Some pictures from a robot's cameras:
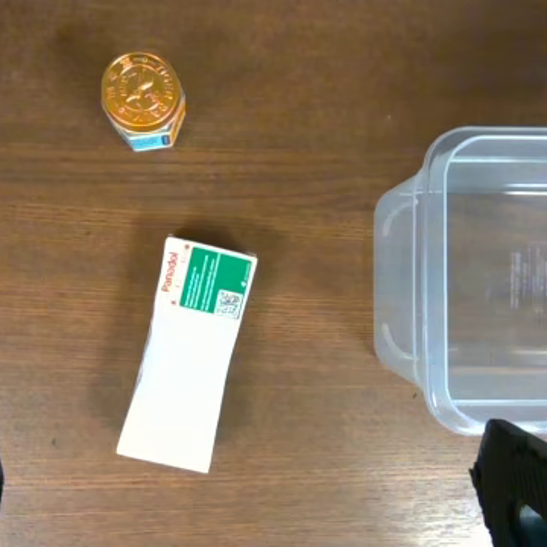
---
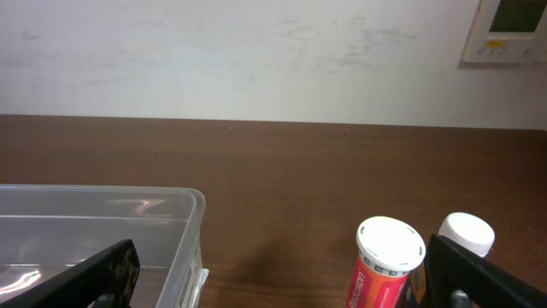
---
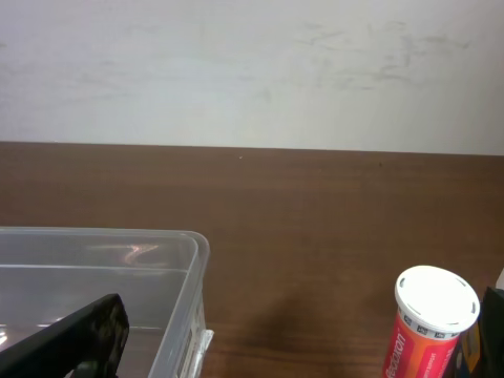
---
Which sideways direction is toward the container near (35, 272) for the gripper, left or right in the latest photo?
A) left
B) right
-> A)
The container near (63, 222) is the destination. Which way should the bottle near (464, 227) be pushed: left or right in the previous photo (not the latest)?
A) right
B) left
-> B)
